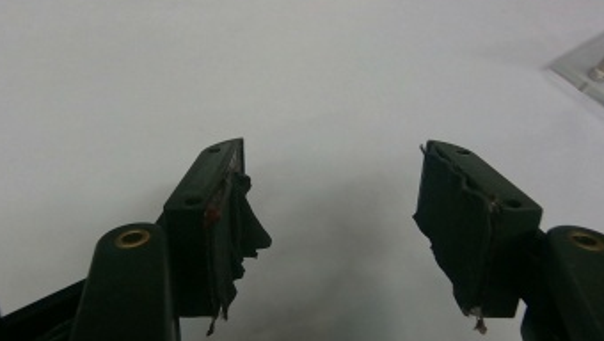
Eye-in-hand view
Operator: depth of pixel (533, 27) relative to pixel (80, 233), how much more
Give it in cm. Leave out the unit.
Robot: 6.9
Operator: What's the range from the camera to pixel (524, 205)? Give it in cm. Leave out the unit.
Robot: 7.1
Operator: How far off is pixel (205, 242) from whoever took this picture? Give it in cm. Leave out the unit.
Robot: 6.9
